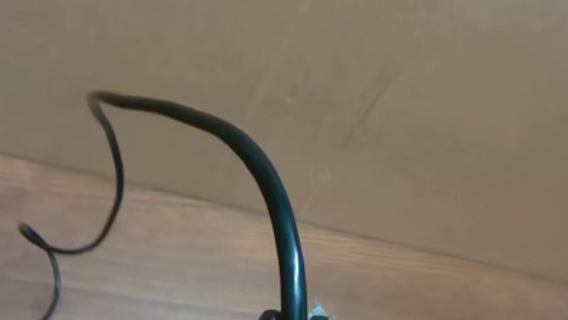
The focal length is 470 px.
What distance is the spot at x=436, y=175 from the camera at (millimetres)? Leave out the unit.
Answer: 669
I'm checking: the spot at x=450, y=258 further than 500 millimeters from the camera?
Answer: Yes
How far off is the spot at x=165, y=235 from whoever took this picture (millimetres)? Leave out the unit.
Answer: 634
please estimate depth for the spot at x=84, y=214
Answer in millimetres. Leave out the unit.
Answer: 609
How far would I have to move to get from the spot at x=436, y=175 to the spot at x=84, y=214 in a straight line (millimetres)? Leave out the unit.
Answer: 482
Estimate the camera's range to the spot at x=54, y=234. Answer in millimetres. Leave out the unit.
Answer: 577
